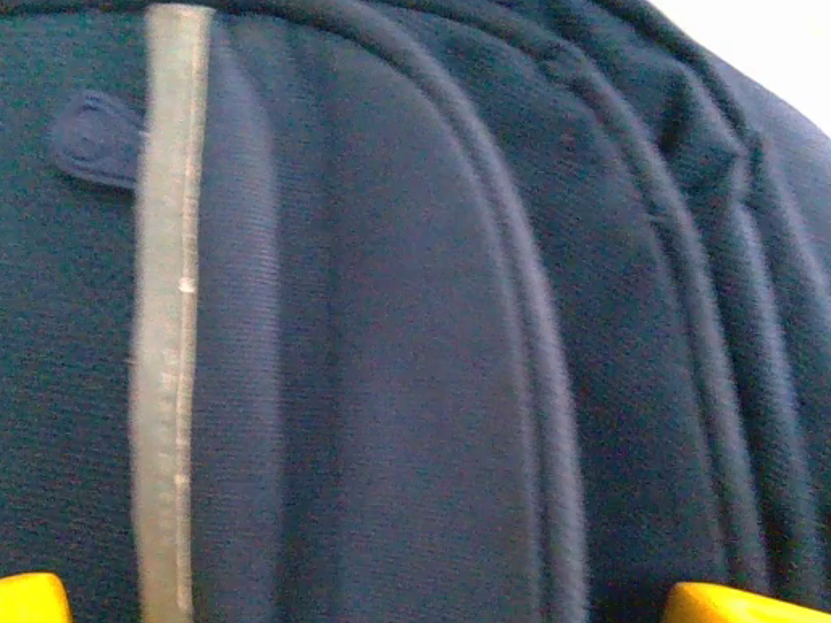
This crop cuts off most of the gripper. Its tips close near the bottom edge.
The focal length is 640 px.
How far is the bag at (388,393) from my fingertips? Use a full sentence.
Measured at the fingertips, my distance to the bag at (388,393) is 3.3 cm.

